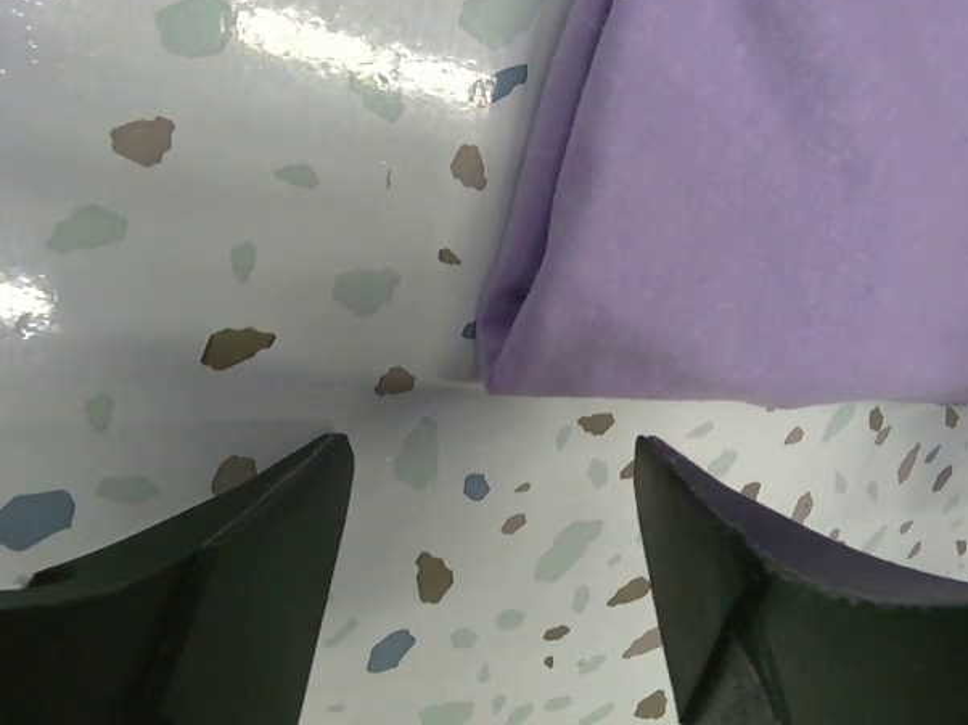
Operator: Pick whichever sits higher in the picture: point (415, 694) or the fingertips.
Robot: the fingertips
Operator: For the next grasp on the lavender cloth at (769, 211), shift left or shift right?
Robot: right
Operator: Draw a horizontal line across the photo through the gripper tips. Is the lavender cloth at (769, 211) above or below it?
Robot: above
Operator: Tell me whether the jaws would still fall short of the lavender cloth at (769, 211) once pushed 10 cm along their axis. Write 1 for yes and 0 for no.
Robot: 0
